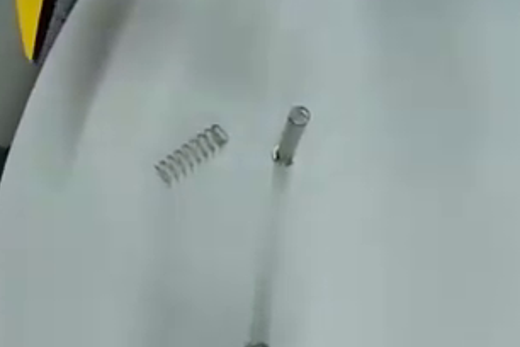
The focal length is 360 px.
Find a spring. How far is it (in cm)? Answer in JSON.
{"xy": [214, 138], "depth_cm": 24.2}
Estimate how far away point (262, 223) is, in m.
0.231
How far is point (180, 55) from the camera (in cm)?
25.9
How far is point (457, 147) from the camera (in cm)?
26.6
